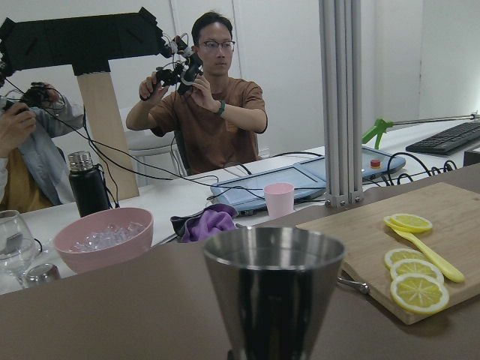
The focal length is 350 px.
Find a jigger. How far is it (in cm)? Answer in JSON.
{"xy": [274, 274], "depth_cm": 13.5}
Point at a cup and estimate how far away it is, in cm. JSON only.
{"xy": [279, 193], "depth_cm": 86.1}
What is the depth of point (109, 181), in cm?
108.8
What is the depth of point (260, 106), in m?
1.530
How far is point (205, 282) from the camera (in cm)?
48.7
